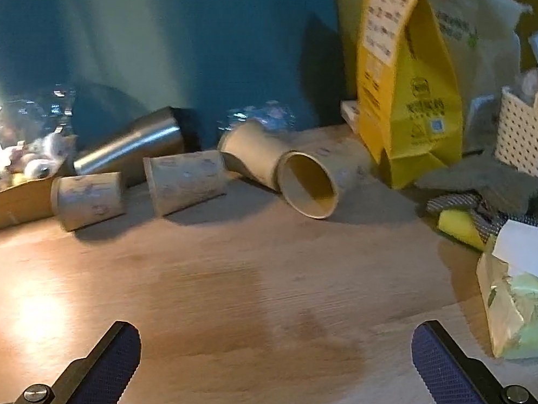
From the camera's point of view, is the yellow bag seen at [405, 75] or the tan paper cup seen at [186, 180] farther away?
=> The tan paper cup.
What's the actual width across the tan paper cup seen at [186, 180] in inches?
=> ~2.3 inches.
